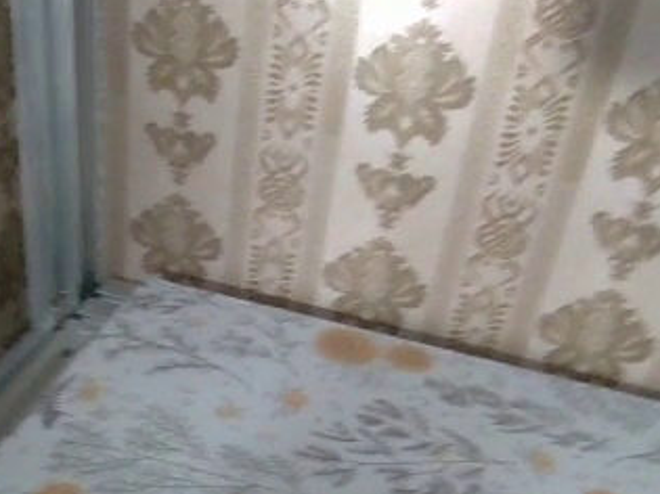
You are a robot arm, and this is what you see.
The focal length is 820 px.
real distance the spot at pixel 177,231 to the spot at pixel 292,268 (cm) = 8.6
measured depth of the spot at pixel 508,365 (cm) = 53.0
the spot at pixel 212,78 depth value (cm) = 51.3
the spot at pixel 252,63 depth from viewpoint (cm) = 50.4
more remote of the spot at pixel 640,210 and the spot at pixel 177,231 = spot at pixel 177,231
